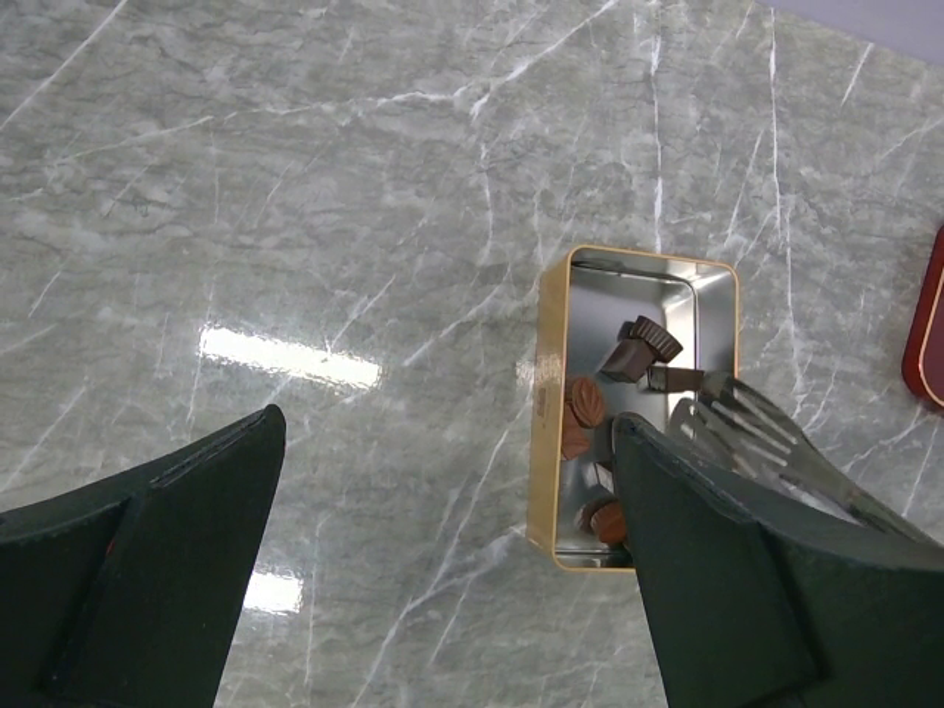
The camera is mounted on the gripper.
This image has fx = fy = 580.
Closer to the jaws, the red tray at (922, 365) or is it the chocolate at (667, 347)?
the chocolate

